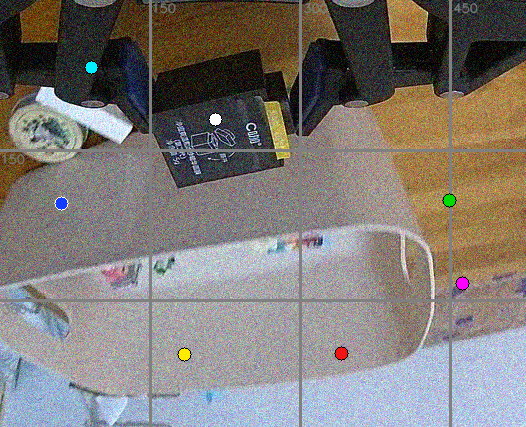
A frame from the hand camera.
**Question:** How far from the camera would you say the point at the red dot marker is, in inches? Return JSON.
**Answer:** {"answer_in": 13.4}

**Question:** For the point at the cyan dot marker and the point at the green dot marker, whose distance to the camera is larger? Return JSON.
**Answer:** {"answer": "point at the green dot marker"}

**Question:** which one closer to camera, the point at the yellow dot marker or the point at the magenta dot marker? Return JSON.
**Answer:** {"answer": "point at the yellow dot marker"}

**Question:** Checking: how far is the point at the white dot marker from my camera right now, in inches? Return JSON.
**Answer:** {"answer_in": 5.2}

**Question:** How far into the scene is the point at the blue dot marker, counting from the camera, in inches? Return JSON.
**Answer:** {"answer_in": 9.5}

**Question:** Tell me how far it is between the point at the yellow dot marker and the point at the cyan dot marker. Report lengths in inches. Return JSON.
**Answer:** {"answer_in": 13.2}

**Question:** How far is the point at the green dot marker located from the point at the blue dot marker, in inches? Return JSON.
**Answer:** {"answer_in": 11.9}

